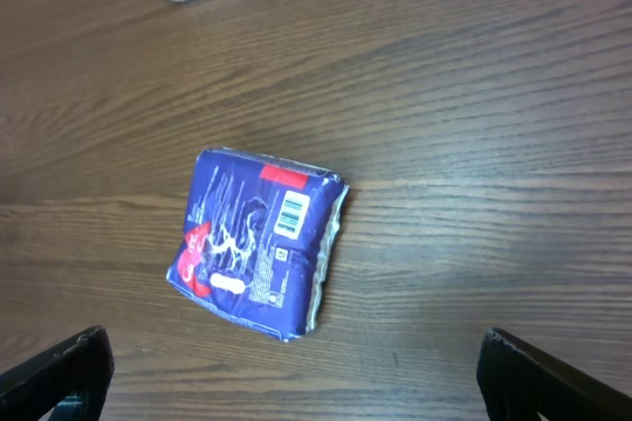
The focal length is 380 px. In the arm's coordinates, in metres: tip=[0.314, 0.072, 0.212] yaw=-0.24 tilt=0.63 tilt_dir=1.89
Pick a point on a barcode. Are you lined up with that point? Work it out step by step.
Barcode: at (292, 214)
Where the gripper would land, going straight down: (395, 276)
Gap right in the image ~ -0.068 m
Gap up in the image ~ 0.047 m
Image right, in the arm's axes = (cos(yaw), sin(yaw)) = (cos(-0.24), sin(-0.24)) = (0.971, -0.238)
Image up, in the arm's axes = (-sin(yaw), cos(yaw)) = (0.238, 0.971)
Move = gap right * image right + gap up * image up = -0.068 * (0.971, -0.238) + 0.047 * (0.238, 0.971) = (-0.055, 0.062) m
Target = tip + move = (0.314, 0.072) + (-0.055, 0.062) = (0.259, 0.134) m
Length of the move = sqrt((-0.055)**2 + 0.062**2) = 0.083 m
Lined up (within 0.02 m)? 0.083 >= 0.02, so no
